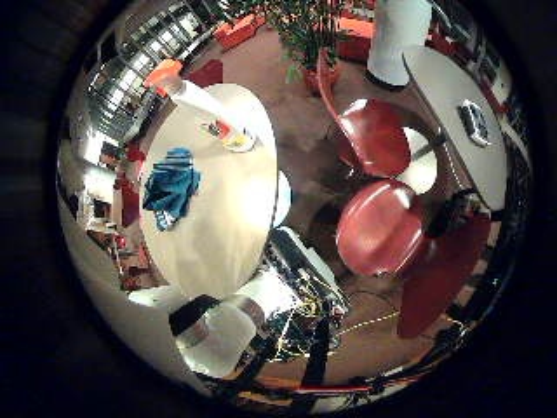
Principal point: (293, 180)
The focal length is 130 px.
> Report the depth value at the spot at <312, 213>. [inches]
The spot at <312, 213> lies at roughly 40.1 inches from the camera.
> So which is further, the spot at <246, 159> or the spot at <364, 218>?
In this photo, of the spot at <246, 159> and the spot at <364, 218>, the more distant one is the spot at <364, 218>.
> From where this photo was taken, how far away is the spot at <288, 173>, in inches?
The z-distance from the camera to the spot at <288, 173> is 44.3 inches.
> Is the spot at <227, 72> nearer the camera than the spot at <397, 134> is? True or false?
False.
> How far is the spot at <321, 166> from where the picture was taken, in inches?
The camera sees the spot at <321, 166> at a depth of 42.6 inches.
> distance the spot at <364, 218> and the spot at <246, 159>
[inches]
The estimated distance from the spot at <246, 159> to the spot at <364, 218> is 23.8 inches.
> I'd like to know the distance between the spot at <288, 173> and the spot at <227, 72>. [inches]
The spot at <288, 173> and the spot at <227, 72> sit about 87.0 inches from each other.
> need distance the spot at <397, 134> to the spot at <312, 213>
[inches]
The spot at <397, 134> and the spot at <312, 213> are 32.0 inches apart.
